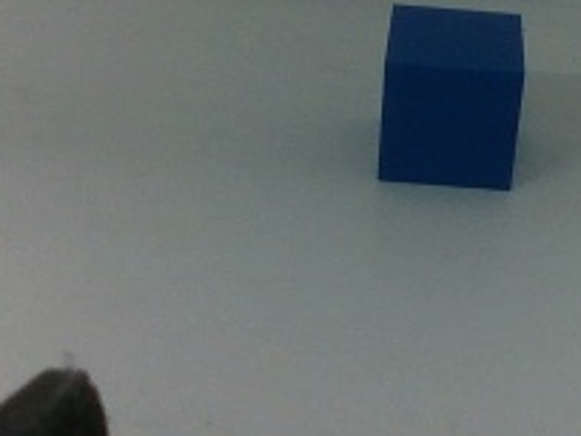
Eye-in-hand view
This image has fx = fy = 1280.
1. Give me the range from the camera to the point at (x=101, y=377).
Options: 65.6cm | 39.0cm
39.0cm
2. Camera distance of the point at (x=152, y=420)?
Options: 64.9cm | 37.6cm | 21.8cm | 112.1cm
37.6cm
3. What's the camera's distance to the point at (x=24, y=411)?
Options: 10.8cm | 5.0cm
10.8cm
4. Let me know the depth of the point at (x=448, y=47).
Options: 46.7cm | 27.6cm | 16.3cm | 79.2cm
46.7cm
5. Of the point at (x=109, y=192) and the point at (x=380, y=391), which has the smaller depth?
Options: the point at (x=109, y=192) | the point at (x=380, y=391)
the point at (x=380, y=391)
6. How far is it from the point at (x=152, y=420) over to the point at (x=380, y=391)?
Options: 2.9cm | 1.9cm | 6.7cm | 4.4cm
6.7cm
